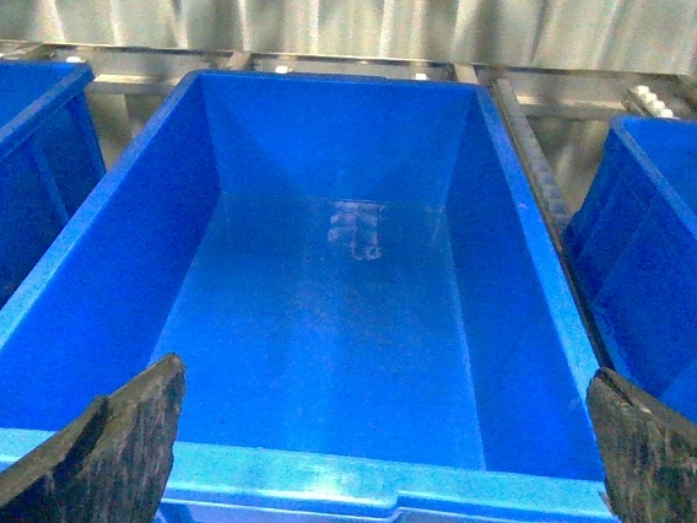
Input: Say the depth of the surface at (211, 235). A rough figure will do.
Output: Somewhere near 635 mm.
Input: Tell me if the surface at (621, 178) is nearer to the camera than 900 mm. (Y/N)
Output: Y
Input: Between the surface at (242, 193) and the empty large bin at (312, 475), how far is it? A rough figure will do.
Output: It's about 552 mm.
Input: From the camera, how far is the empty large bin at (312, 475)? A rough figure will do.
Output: Its depth is about 212 mm.
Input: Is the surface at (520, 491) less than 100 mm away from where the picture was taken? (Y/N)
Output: N
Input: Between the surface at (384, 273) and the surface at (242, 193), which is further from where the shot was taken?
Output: My answer is the surface at (242, 193).
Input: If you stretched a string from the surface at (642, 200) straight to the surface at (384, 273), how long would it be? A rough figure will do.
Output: They're about 274 mm apart.
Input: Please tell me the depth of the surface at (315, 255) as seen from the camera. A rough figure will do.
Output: About 612 mm from the camera.
